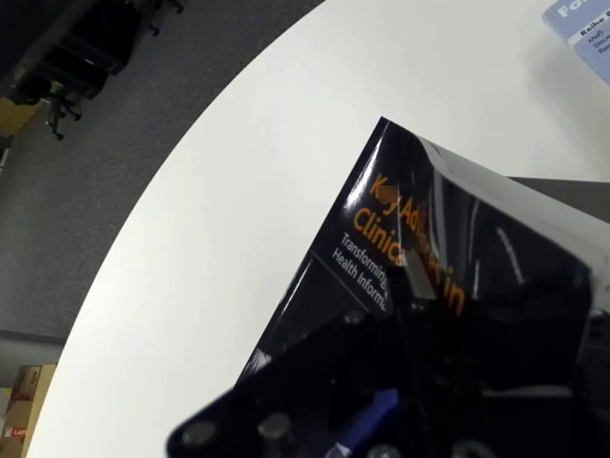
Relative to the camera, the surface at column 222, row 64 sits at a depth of 281.6 centimetres.
